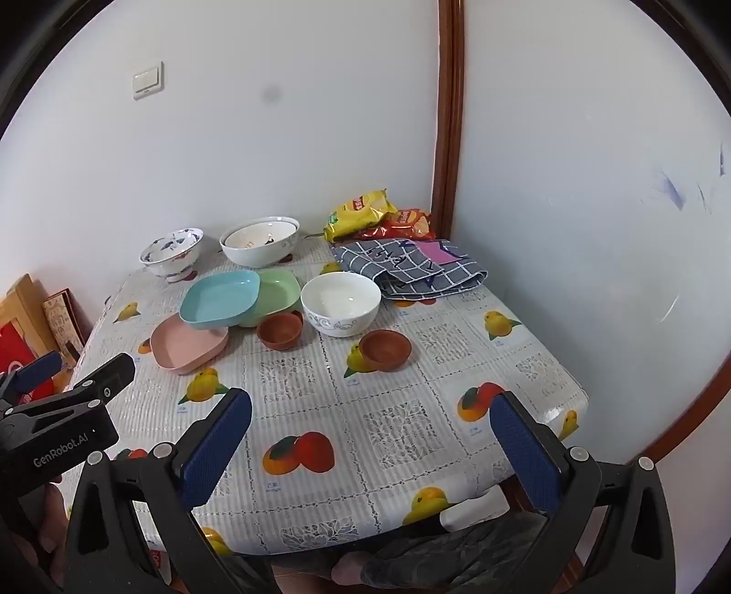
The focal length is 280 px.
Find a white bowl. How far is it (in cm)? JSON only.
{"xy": [341, 304], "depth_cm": 47.2}
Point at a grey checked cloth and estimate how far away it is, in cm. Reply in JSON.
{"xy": [389, 256], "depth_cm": 57.5}
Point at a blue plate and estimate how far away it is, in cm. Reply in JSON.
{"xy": [219, 299], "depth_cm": 44.5}
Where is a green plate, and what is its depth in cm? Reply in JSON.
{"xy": [278, 287], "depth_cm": 53.5}
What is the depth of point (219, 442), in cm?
7.7
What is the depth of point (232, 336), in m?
0.427
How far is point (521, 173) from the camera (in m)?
0.518
